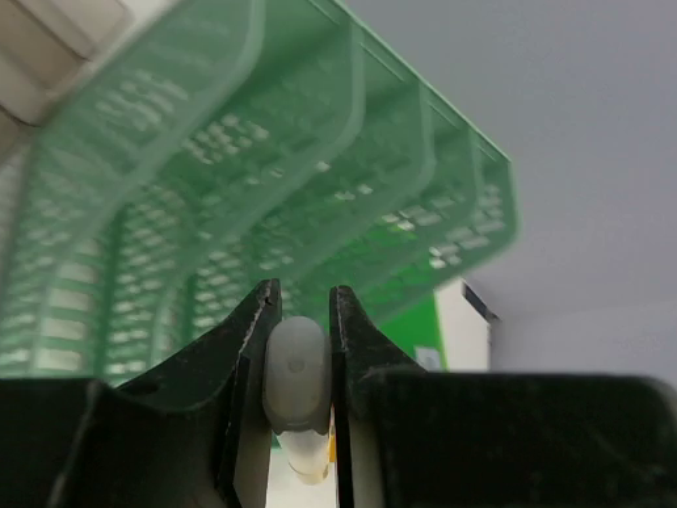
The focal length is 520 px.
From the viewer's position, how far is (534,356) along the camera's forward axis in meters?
1.02

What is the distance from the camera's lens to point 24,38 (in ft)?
1.30

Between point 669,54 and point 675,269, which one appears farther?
point 675,269

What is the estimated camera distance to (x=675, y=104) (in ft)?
1.99

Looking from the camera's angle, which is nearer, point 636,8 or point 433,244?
point 433,244

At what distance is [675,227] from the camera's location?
782mm

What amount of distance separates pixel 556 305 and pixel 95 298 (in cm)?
88.4

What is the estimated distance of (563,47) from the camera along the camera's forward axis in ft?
1.89

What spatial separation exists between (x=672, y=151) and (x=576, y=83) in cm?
17.2

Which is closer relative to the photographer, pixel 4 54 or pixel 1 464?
pixel 1 464

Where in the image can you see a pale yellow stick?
(297,369)

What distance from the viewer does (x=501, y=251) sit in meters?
0.46

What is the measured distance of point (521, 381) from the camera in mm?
35

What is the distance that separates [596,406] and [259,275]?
401 mm

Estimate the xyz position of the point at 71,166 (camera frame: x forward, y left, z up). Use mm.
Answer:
(332, 177, 58)

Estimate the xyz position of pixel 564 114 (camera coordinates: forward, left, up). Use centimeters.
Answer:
(65.1, -28.7, 17.7)

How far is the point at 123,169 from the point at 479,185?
26.0 cm

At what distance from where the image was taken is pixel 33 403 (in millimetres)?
33
